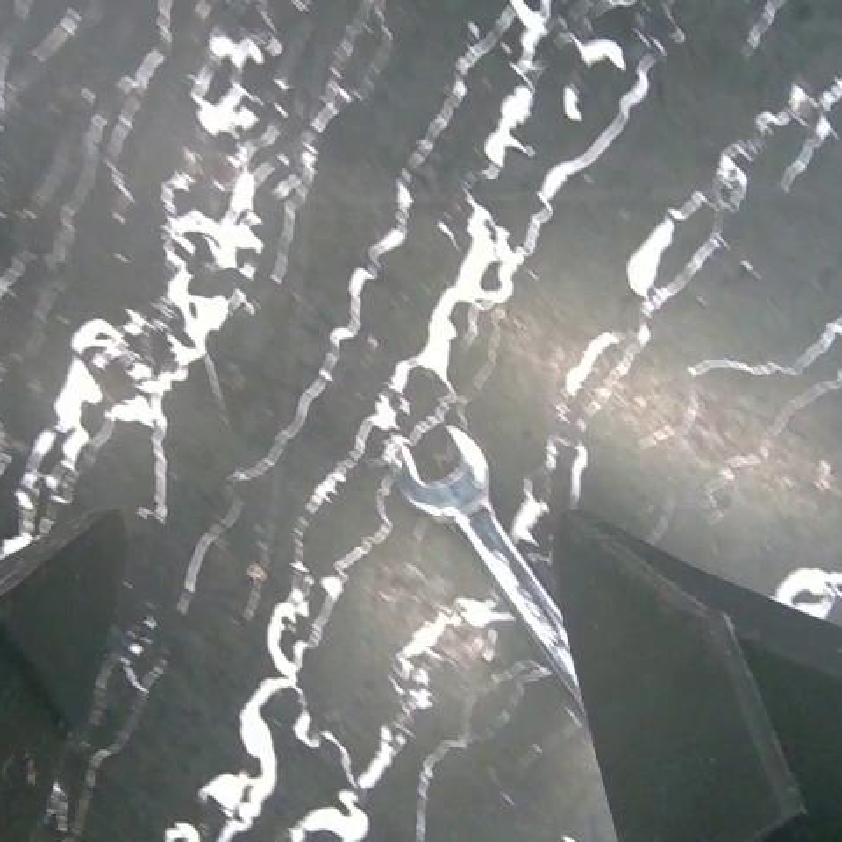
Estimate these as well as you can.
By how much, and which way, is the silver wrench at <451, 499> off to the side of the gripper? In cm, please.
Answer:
Right 4.8 cm
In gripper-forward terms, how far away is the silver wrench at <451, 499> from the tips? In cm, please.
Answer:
Approx. 7.9 cm
